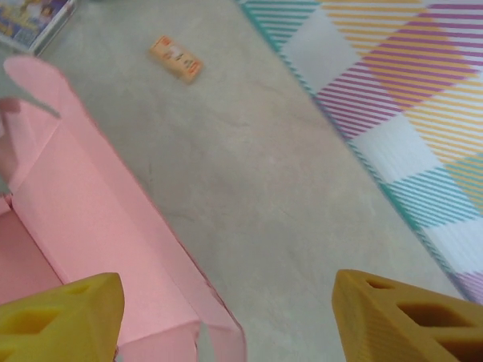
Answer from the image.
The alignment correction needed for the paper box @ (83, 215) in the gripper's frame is 0.095 meters left and 0.047 meters down.
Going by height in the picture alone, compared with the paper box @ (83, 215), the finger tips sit lower.
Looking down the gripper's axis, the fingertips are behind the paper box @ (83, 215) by 0.106 meters.
